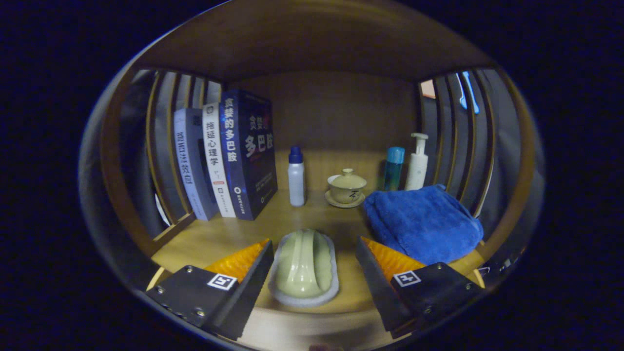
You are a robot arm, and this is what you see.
the surface at (312, 211) or the surface at (211, 248) nearer to camera
Options: the surface at (211, 248) | the surface at (312, 211)

the surface at (211, 248)

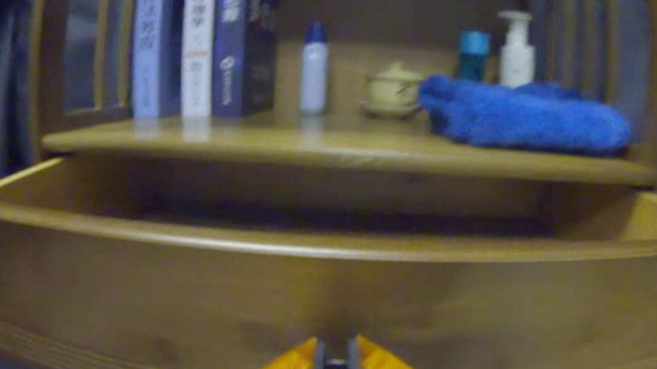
the surface at (651, 307) or the surface at (86, 94) nearer to camera
Options: the surface at (651, 307) | the surface at (86, 94)

the surface at (651, 307)

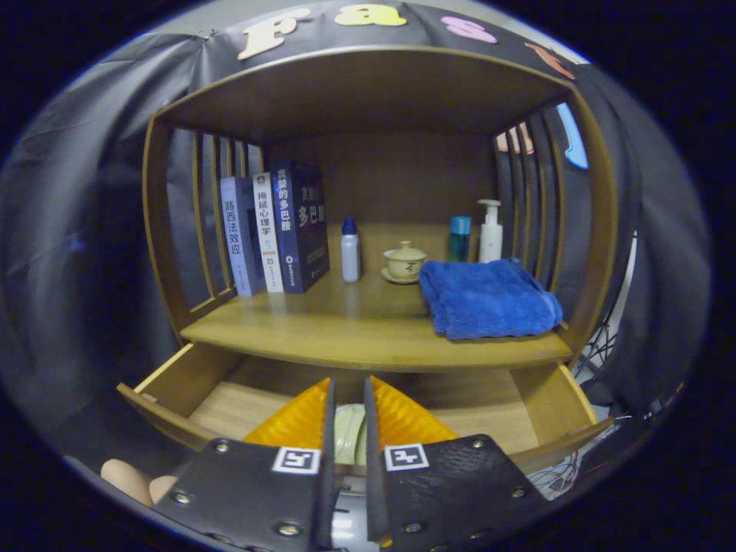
the surface at (448, 139) or the surface at (179, 291) nearer to camera
Options: the surface at (448, 139) | the surface at (179, 291)

the surface at (179, 291)

